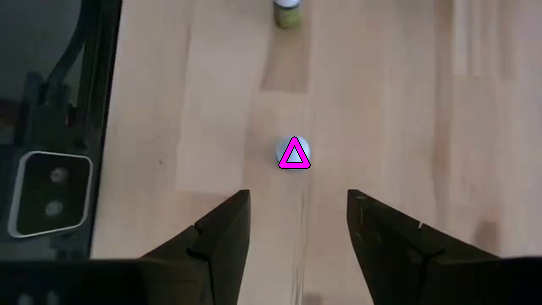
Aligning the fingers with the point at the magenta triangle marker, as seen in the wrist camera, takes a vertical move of 0.5 cm up.
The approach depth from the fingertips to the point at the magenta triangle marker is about 4.0 cm.
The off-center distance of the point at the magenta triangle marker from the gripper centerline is 0.1 cm to the left.
